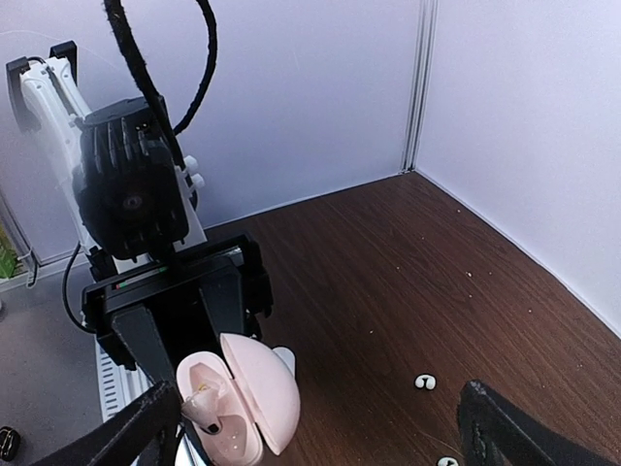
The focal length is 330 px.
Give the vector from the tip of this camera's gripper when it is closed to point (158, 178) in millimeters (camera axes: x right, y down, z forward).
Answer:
(-53, -72, 6)

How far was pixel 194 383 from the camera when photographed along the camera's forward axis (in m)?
0.109

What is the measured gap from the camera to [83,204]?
89 millimetres

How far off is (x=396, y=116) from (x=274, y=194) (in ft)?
1.273

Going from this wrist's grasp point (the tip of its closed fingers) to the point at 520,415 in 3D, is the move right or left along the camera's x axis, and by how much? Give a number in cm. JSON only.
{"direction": "right", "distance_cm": 5.1}

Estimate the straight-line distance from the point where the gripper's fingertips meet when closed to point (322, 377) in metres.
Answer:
0.360

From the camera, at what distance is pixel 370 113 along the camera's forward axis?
78.6 cm

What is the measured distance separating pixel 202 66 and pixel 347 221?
1.406ft

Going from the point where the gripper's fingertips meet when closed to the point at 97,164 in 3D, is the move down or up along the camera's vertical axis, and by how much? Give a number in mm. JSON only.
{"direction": "up", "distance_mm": 75}

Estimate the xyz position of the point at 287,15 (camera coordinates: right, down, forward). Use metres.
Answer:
(-0.054, -0.421, 0.547)

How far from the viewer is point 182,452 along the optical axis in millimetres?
323

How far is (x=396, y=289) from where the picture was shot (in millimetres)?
547

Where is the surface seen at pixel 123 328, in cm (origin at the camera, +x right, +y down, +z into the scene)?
(-8.5, 4.3, 12.5)

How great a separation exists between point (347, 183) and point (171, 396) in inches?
32.68

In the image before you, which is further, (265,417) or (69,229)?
(69,229)

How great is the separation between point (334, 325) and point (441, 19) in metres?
0.738

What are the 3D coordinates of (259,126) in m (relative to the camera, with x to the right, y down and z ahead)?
(-0.118, -0.220, 0.667)

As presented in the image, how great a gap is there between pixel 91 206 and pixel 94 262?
376 millimetres

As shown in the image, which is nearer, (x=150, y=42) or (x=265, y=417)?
(x=265, y=417)

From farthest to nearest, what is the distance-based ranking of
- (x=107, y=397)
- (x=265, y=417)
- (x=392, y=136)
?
(x=392, y=136) → (x=107, y=397) → (x=265, y=417)

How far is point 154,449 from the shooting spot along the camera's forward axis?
7.6cm

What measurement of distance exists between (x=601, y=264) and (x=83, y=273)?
1032 millimetres

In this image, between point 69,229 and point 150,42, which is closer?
point 150,42

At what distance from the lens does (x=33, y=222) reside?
0.507 meters

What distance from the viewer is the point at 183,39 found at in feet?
1.594

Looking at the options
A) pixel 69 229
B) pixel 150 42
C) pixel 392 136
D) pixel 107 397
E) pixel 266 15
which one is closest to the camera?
pixel 107 397

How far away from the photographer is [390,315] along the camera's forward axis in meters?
0.505
